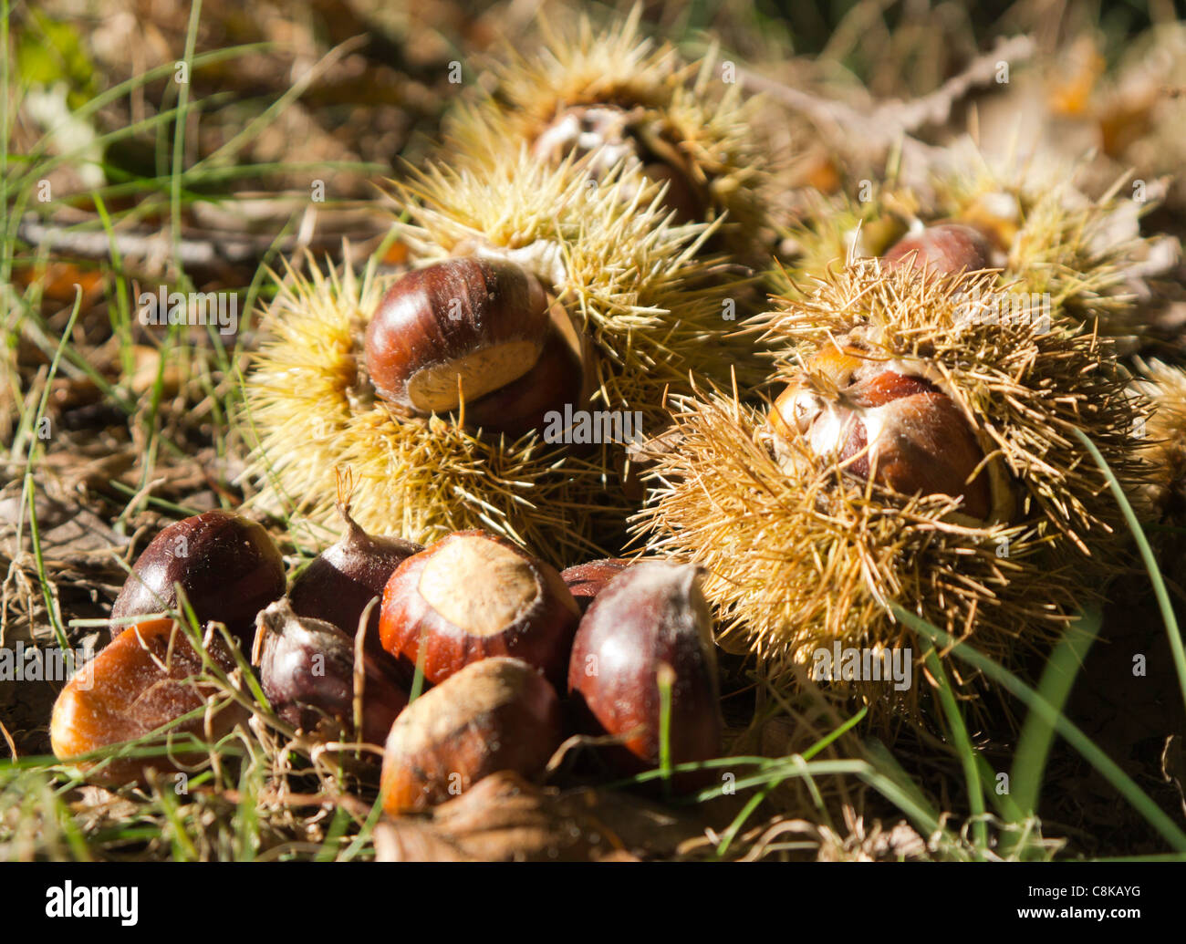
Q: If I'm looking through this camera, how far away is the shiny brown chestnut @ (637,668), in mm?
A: 196
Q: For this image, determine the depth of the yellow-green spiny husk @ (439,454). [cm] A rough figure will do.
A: 25
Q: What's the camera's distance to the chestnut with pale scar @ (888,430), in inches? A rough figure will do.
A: 8
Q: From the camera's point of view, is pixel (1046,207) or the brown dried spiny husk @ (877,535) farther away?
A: pixel (1046,207)
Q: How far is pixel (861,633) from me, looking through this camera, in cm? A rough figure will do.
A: 21
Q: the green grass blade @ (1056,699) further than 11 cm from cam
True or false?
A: True
